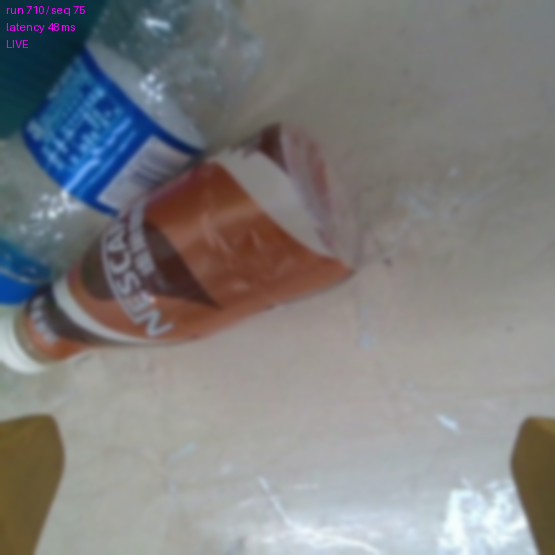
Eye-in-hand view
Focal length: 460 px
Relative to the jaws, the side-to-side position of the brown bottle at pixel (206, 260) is 2.5 cm left.
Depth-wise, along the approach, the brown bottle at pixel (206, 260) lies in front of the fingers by 5.7 cm.
